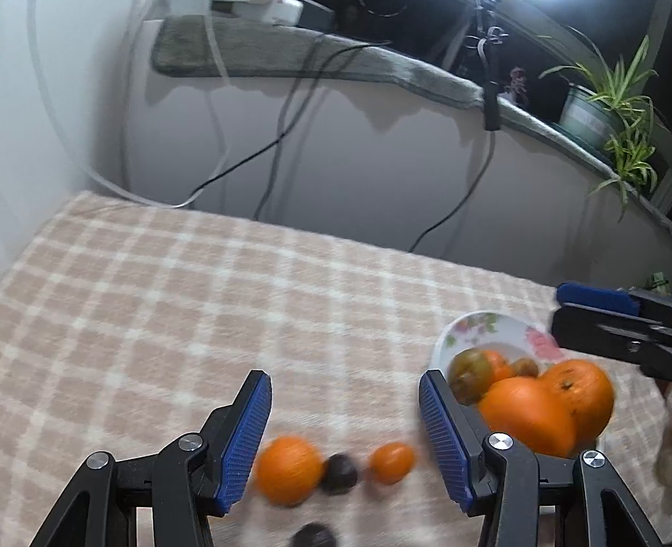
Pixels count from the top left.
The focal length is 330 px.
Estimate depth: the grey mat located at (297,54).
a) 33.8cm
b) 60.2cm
a)
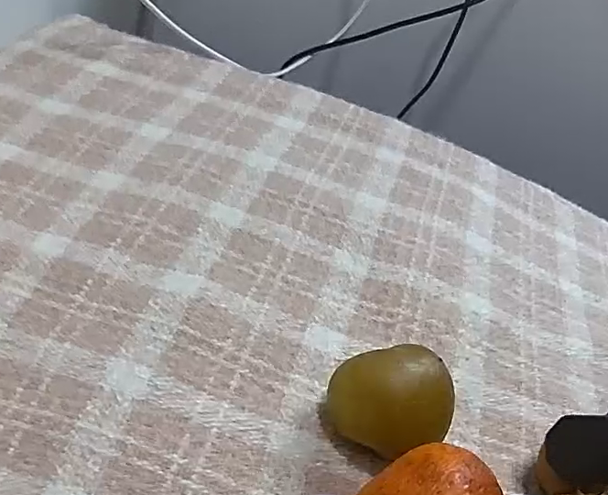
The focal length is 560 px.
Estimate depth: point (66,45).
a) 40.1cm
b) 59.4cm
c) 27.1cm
c)
